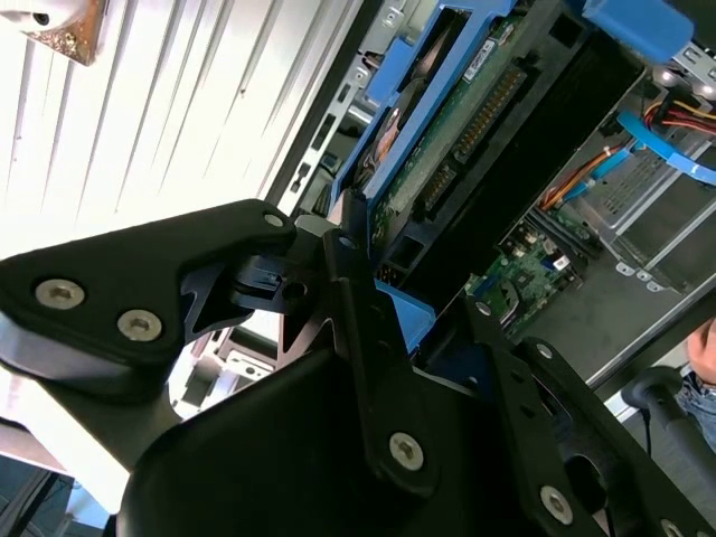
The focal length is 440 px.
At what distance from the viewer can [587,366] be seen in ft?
1.43

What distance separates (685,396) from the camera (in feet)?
2.22

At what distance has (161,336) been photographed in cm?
6.8

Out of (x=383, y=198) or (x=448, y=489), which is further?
(x=383, y=198)

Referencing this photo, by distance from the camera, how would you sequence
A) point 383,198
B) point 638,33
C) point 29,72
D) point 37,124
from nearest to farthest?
1. point 638,33
2. point 383,198
3. point 29,72
4. point 37,124

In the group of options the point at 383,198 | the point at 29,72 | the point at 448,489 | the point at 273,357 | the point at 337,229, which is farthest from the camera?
the point at 29,72

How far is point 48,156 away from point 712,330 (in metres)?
0.80

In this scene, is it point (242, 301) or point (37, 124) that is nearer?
point (242, 301)

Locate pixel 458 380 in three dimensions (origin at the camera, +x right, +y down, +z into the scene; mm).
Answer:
(25, 29, 110)

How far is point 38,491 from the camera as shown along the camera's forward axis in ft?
4.01

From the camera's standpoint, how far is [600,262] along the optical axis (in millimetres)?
494

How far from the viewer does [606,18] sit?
0.09 metres

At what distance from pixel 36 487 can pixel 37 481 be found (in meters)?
0.01

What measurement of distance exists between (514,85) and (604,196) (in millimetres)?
336

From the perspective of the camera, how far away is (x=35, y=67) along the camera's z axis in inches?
17.37

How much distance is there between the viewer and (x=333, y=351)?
0.09 m

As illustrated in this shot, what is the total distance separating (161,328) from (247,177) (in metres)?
0.45

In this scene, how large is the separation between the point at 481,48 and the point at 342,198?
0.198 feet

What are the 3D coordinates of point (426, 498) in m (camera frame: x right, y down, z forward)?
(0.010, 0.033, 0.062)

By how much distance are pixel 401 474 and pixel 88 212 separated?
0.58m

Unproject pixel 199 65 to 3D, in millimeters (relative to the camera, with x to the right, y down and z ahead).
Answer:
(-156, -199, 436)

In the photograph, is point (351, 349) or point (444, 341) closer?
point (351, 349)

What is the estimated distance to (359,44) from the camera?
0.27 metres
